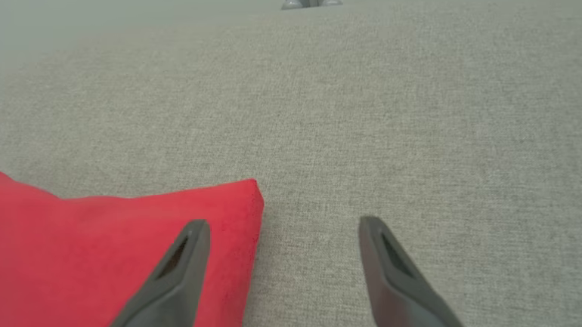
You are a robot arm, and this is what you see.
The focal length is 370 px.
Give me the direct distance from the spot at (181,152) to the spot at (4,201). Measure in centimetres. Roughly is fine.
Answer:
10 centimeters.
does the camera sit more than 11 centimeters from the spot at (65,257)
Answer:
Yep.
How far is the spot at (20,139) from the spot at (342,70)? Measure in centimetres. Roughly is fine.
Answer:
26 centimeters.
